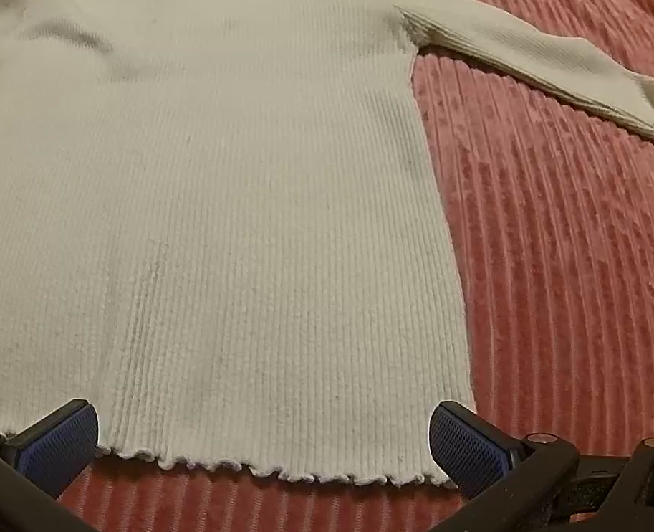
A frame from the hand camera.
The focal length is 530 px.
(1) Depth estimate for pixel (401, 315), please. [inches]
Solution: Approx. 10.9 in.
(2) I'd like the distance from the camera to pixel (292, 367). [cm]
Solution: Approx. 26.5 cm.
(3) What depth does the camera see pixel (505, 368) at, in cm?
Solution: Approx. 27.1 cm.
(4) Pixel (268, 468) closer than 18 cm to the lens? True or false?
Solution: False.
